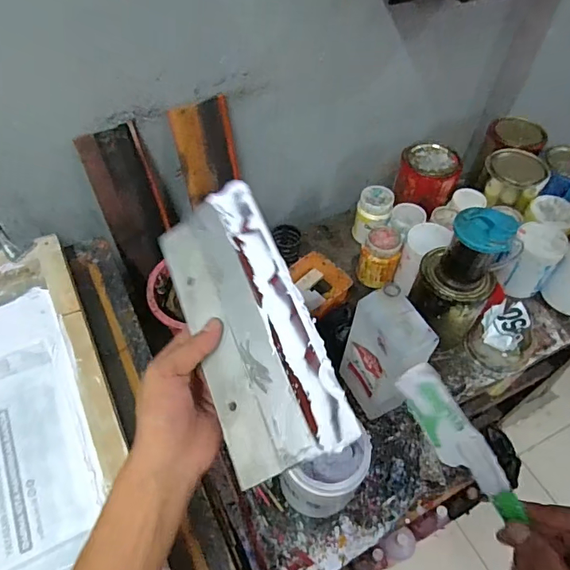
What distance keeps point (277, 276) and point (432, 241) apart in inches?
18.80

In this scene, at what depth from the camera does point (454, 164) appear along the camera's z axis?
0.845 meters

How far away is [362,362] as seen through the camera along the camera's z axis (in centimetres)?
62.8

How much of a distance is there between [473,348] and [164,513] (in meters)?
0.592

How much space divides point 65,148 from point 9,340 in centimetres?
30.4

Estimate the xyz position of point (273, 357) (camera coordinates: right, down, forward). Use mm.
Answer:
(-9, 56, 346)

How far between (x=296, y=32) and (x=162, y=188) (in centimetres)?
31.9

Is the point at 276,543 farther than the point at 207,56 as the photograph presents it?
No

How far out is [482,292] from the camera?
0.660 metres

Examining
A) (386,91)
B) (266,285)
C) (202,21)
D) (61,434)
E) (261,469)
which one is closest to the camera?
(261,469)

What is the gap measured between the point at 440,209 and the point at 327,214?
298 millimetres

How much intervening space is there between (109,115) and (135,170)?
0.083 metres

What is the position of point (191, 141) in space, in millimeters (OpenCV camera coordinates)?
(-147, -225, 728)

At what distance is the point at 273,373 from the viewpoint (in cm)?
34.2

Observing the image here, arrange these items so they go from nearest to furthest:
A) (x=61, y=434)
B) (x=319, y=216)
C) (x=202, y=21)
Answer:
(x=61, y=434) → (x=202, y=21) → (x=319, y=216)

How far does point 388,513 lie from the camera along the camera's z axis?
1.944 ft

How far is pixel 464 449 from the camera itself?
344mm

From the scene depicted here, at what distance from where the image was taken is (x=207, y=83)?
2.326 feet

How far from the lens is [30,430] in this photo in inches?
19.53

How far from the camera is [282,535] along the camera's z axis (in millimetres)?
570

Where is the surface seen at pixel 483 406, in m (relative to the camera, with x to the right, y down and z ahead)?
(0.483, 0.297, 1.095)

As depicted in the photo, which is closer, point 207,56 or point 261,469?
point 261,469

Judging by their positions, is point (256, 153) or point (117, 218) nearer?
point (117, 218)
